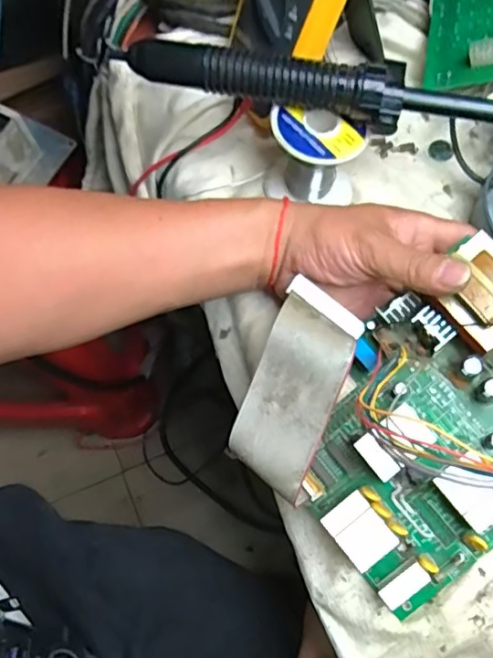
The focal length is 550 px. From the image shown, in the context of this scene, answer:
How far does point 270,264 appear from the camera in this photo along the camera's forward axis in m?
0.365

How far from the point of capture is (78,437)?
985mm

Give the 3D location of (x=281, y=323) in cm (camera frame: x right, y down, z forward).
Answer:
(2.1, -0.2, 32.5)

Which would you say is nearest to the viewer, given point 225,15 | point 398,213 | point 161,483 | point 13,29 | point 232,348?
point 398,213

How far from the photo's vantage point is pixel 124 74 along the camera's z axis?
0.464 m

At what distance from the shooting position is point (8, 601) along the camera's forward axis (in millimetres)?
399

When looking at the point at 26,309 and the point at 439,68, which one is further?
the point at 439,68

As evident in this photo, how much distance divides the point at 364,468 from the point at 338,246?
138 millimetres

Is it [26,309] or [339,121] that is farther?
[339,121]

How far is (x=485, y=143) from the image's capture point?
438mm

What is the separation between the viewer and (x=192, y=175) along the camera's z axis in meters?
0.446

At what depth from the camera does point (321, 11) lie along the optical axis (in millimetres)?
383

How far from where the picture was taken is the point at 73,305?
32.2cm

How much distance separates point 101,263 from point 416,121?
0.287m

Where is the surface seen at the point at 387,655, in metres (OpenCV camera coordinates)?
(0.086, 0.201, 0.307)

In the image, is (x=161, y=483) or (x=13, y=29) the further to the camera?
(x=161, y=483)

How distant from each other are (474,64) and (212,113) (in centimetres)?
19.8

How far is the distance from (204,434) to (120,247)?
746mm

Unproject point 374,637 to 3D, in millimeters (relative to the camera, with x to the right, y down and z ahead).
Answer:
(80, 193, 316)

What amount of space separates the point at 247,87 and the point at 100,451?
2.643 feet

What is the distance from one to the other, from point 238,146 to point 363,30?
0.476 ft

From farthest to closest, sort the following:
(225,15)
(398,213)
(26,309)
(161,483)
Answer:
(161,483) → (225,15) → (398,213) → (26,309)

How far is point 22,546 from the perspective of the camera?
0.408m
